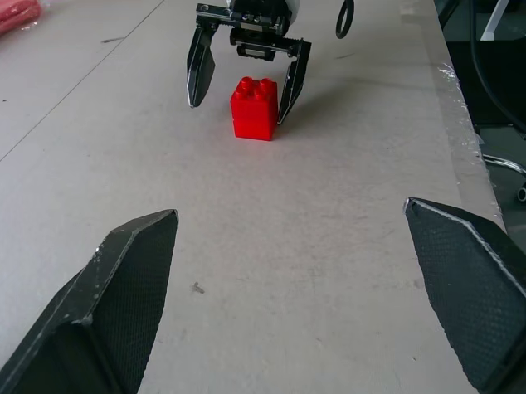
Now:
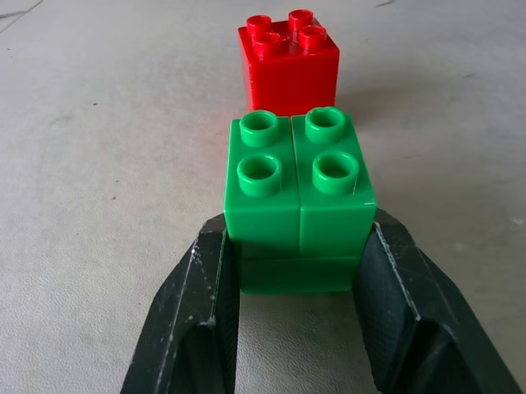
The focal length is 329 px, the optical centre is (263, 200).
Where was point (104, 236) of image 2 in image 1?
[159, 169]
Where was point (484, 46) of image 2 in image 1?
[379, 96]
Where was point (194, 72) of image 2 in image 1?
[215, 93]
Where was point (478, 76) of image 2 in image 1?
[361, 114]
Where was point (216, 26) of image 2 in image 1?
[235, 63]
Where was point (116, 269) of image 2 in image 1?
[162, 181]
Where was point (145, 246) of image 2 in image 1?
[175, 174]
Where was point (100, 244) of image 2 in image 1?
[157, 171]
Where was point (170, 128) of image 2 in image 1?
[195, 124]
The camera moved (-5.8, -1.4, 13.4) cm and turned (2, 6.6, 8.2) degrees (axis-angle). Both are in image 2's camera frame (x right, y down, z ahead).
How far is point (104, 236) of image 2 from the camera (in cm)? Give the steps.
In image 1: (159, 169)
Lens distortion: small
With the camera's turn undone = (159, 169) rotated by (-2, -6.6, -8.2) degrees = (113, 198)
Shift in y = 198 - 236 = -38 px
Pixels from centre = 198 - 200 = -2 px
Depth = (focal length * move down - pixels from centre * move ahead) / shift = (329 * (-1.4) - (-2) * 13.4) / (-38) = (-460.6 - (-26.8)) / (-38) = -433.8 / (-38) = 11.4 cm
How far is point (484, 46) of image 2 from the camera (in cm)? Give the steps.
In image 1: (379, 96)
Lens distortion: small
With the camera's turn undone = (379, 96) rotated by (-2, -6.6, -8.2) degrees = (323, 99)
Shift in x = 323 - 484 = -161 px
Pixels from centre = 323 - 263 = 60 px
Depth = (focal length * move right - pixels from centre * move ahead) / shift = (329 * (-5.8) - 60 * 13.4) / (-161) = (-1908.2 - 804) / (-161) = -2712.2 / (-161) = 16.8 cm
